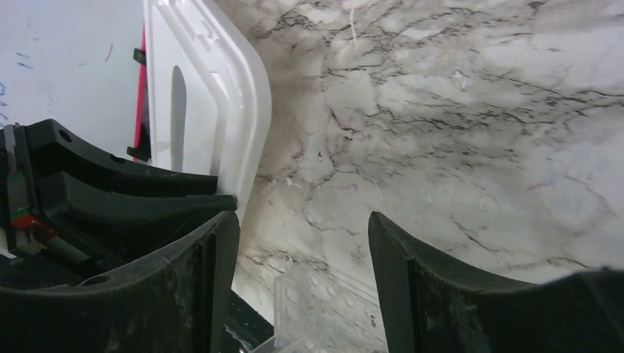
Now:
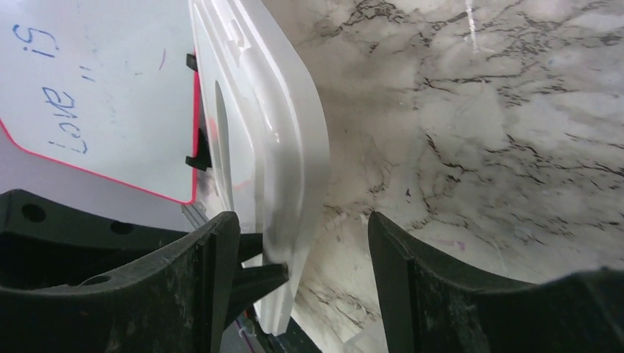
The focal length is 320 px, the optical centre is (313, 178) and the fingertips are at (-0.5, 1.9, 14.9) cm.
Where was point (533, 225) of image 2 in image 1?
[394, 163]
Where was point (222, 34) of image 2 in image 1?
[189, 30]
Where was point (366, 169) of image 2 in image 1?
[290, 140]
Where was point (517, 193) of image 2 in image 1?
[384, 143]
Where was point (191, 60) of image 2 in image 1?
[139, 54]
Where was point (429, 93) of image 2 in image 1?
[330, 79]
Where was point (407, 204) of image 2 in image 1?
[319, 162]
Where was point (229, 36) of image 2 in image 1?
[196, 31]
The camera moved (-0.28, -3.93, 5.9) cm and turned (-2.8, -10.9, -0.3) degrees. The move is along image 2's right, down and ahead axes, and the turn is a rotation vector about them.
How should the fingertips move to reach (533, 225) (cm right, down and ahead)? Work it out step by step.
In image 1: (394, 163)
Lens distortion: small
Corrected for the turn = (394, 163) rotated by (2.8, 10.9, 0.3) degrees = (464, 146)
Parallax in y = 146 - 225 = -79 px
Pixels from centre = 146 - 178 = -32 px
Depth = (focal length * move down - pixels from centre * move ahead) / parallax = (320 * (-3.93) - (-32) * 5.9) / (-79) = (-1257.6 - (-188.8)) / (-79) = -1068.8 / (-79) = 13.5 cm
Right of the camera = (x - centre x) * depth / focal length = (533 - 313) * 13.5 / 320 = 9.3 cm
Down from the camera = (y - centre y) * depth / focal length = (225 - 178) * 13.5 / 320 = 2.0 cm
From the fingertips = (right, down, depth) - fingertips = (9.3, 2.0, 13.5) - (-0.5, 1.9, 14.9) = (9.8, 0.1, -1.4) cm
Would closing now pinch that exact spot? no
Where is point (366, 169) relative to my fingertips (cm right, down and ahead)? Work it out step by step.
In image 1: (290, 140)
Lens distortion: small
Corrected for the turn = (290, 140) rotated by (2.8, 10.9, 0.3) degrees = (351, 124)
Parallax in y = 124 - 169 = -45 px
Pixels from centre = 124 - 178 = -54 px
Depth = (focal length * move down - pixels from centre * move ahead) / parallax = (320 * (-3.93) - (-54) * 5.9) / (-45) = (-1257.6 - (-318.6)) / (-45) = -939 / (-45) = 20.9 cm
Right of the camera = (x - centre x) * depth / focal length = (366 - 313) * 20.9 / 320 = 3.5 cm
Down from the camera = (y - centre y) * depth / focal length = (169 - 178) * 20.9 / 320 = -0.6 cm
From the fingertips = (right, down, depth) - fingertips = (3.5, -0.6, 20.9) - (-0.5, 1.9, 14.9) = (4.0, -2.5, 6.0) cm
Would closing now pinch that exact spot? no
